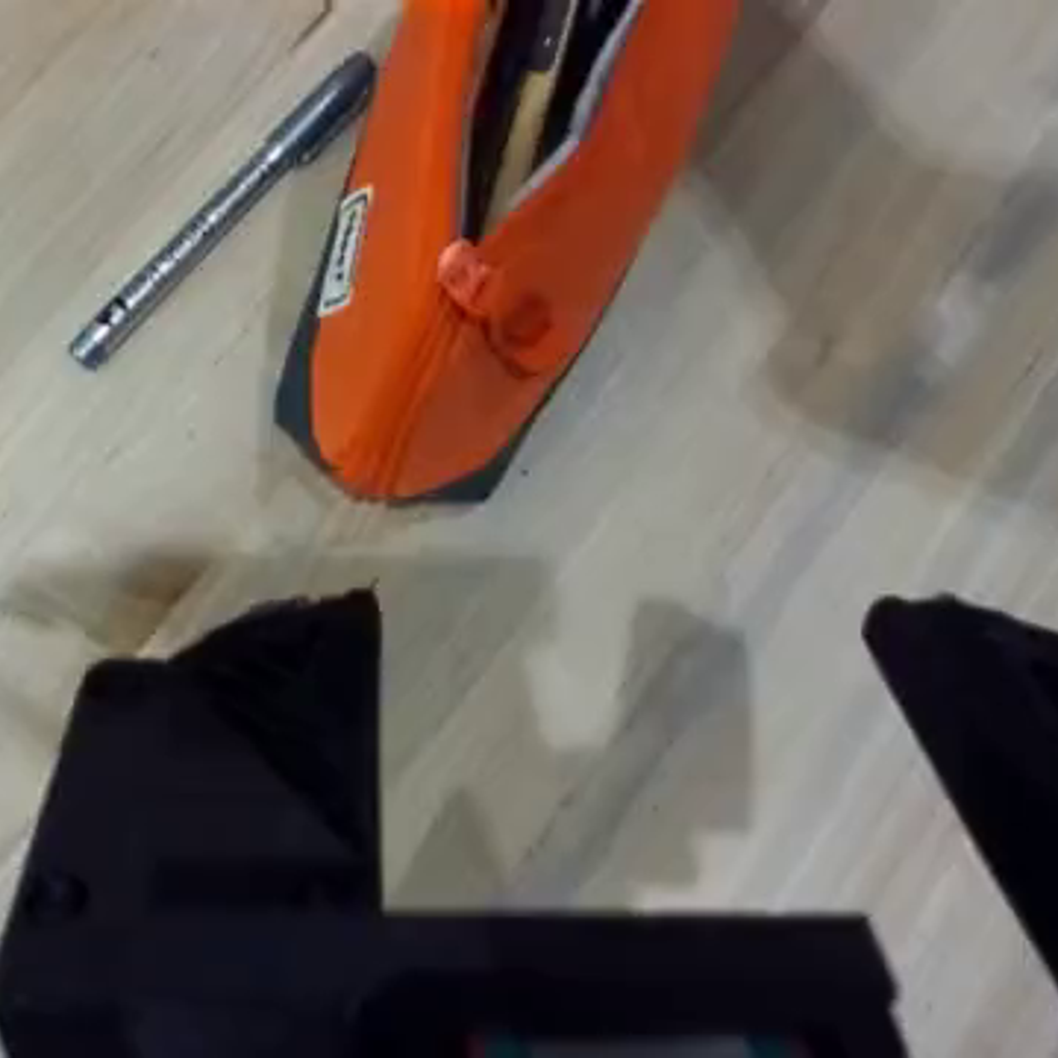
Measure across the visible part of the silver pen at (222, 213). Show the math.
Physical size: about 14.2 cm
Edge pixels: (77, 359), (372, 64)
Size in the image = sqrt((372 - 77)^2 + (359 - 64)^2) = 417 px
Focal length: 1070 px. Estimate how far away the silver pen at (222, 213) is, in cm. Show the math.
Distance = focal length * physical size / size in the image = 1070 * 14.2 / 417 = 36.4 cm
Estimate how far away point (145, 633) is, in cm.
34.1
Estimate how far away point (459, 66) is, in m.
0.271
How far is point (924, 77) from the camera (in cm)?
39.3
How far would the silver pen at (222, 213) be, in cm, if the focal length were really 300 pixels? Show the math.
Distance = focal length * physical size / size in the image = 300 * 14.2 / 417 = 10.2 cm
